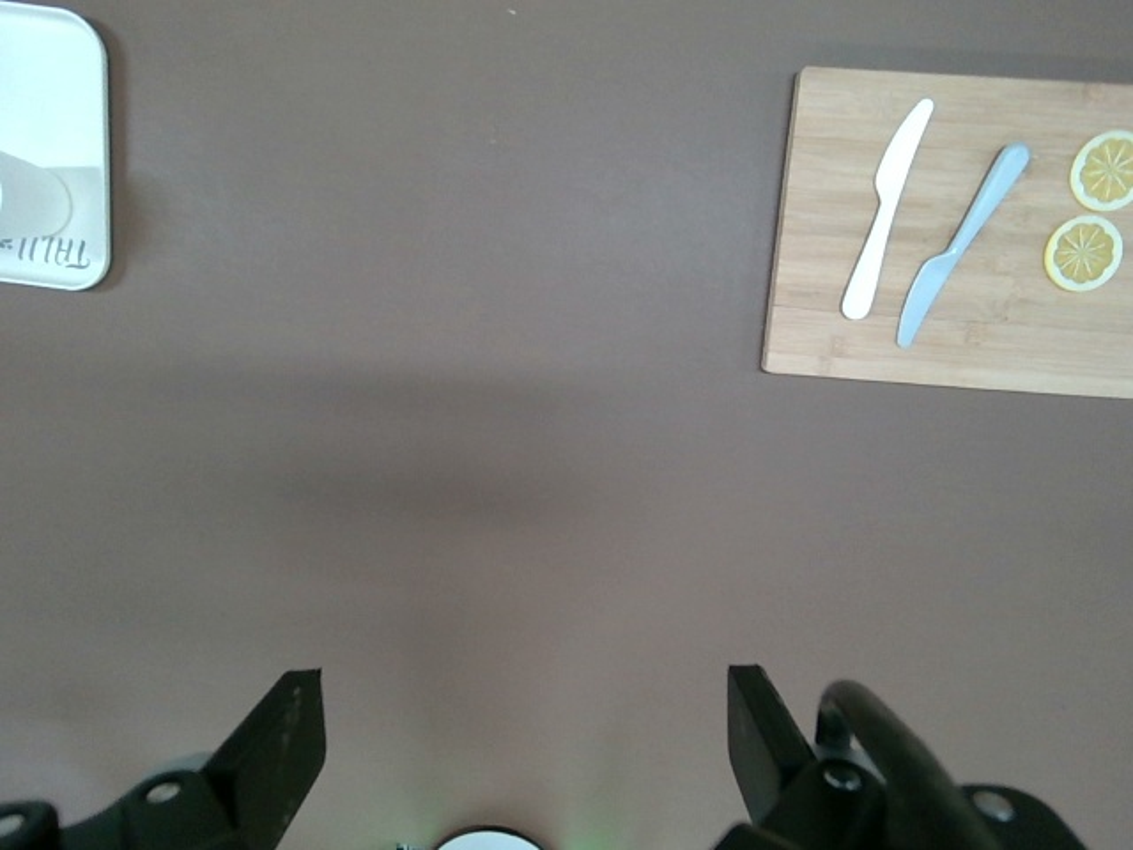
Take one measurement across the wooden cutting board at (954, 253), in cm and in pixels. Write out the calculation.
True size ≈ 24.1 cm
Edge pixels: (947, 385), (965, 77)
Size in pixels = √((965 − 947)² + (385 − 77)²) = 309 px
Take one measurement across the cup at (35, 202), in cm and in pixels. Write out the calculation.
True size ≈ 5.8 cm
Edge pixels: (35, 165), (35, 236)
Size in pixels = 236 − 165 = 71 px
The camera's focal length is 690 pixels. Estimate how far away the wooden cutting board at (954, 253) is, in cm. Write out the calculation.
Depth = focal length × true size / size in pixels = 690 × 24.1 / 309 = 53.8 cm
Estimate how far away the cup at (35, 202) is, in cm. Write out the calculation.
Depth = focal length × true size / size in pixels = 690 × 5.8 / 71 = 56.4 cm
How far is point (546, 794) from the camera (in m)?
0.673
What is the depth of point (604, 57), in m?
0.542
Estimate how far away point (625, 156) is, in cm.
55.6
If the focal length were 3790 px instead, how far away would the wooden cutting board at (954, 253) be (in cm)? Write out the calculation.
Depth = focal length × true size / size in pixels = 3790 × 24.1 / 309 = 295.6 cm
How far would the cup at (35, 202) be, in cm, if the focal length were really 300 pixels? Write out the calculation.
Depth = focal length × true size / size in pixels = 300 × 5.8 / 71 = 24.5 cm
